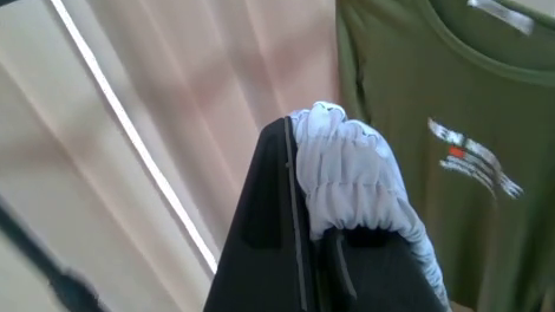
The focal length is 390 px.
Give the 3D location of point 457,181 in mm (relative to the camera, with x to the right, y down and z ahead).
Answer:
(234, 33, 505)

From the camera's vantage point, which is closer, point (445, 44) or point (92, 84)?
point (445, 44)

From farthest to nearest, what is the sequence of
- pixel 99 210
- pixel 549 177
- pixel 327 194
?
pixel 99 210
pixel 549 177
pixel 327 194

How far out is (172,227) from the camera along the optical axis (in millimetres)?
740

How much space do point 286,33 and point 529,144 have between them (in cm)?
40.7

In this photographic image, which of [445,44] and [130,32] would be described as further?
[130,32]

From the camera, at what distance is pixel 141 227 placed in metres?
0.745

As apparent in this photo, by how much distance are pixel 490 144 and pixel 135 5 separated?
495 mm

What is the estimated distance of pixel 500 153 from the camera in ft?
1.391

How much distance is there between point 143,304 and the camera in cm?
85.3

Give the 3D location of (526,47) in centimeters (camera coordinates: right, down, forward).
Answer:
(22.4, -9.8, 34.6)

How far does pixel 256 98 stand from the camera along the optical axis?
26.38 inches

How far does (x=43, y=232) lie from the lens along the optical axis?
633mm

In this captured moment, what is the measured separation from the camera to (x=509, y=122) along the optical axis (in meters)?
0.396

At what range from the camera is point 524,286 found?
472mm

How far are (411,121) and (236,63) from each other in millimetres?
286

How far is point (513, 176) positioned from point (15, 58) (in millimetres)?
640

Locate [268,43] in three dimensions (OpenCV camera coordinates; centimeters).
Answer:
(-1.6, -19.4, 65.7)

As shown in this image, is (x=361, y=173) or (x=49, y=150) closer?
(x=361, y=173)

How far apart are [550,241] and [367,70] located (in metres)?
0.279

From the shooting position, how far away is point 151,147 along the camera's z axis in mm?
630

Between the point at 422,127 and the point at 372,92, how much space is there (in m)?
0.077

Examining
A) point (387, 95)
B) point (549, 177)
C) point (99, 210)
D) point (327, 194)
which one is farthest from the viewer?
point (99, 210)
